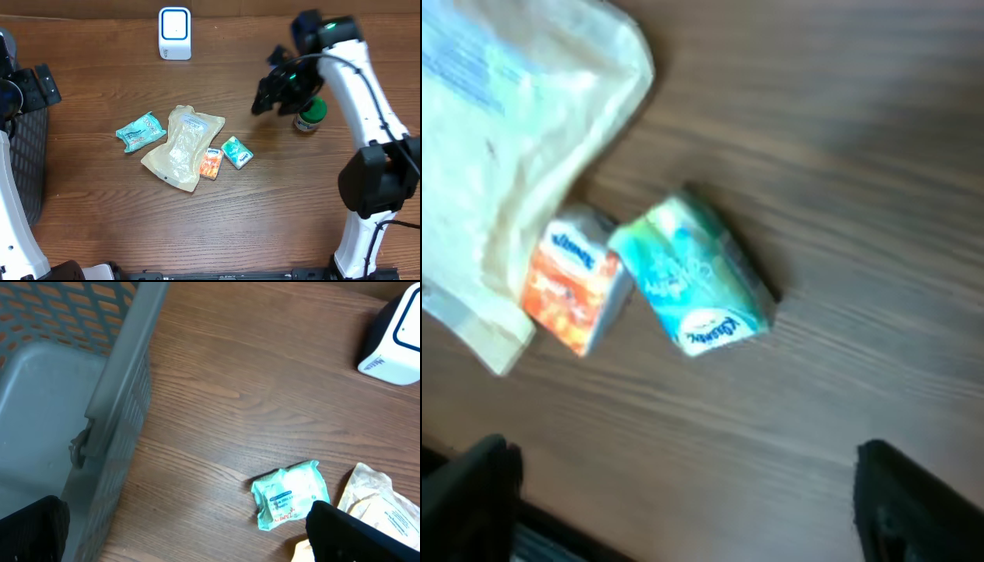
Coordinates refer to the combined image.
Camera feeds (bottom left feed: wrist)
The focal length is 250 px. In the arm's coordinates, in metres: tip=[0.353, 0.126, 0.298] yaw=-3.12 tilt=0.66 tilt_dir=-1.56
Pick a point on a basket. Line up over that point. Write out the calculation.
Basket: pixel (13, 399)
Where the gripper would land: (182, 483)
Gap right in the picture ≈ -0.263 m
Gap up in the picture ≈ 0.127 m
Picture right, in the arm's axes = (cos(yaw), sin(yaw)) = (cos(-3.12), sin(-3.12)) = (-1.000, -0.022)
Picture up, in the arm's axes = (-sin(yaw), cos(yaw)) = (0.022, -1.000)
Move = gap right * picture right + gap up * picture up = -0.263 * (-1.000, -0.022) + 0.127 * (0.022, -1.000) = (0.266, -0.121) m
Goal = tip + move = (0.353, 0.126) + (0.266, -0.121) = (0.619, 0.005) m
Length of the move = sqrt(0.266^2 + (-0.121)^2) = 0.292 m
Lined up to begin with (within 0.02 m)? 0.292 >= 0.02, so no
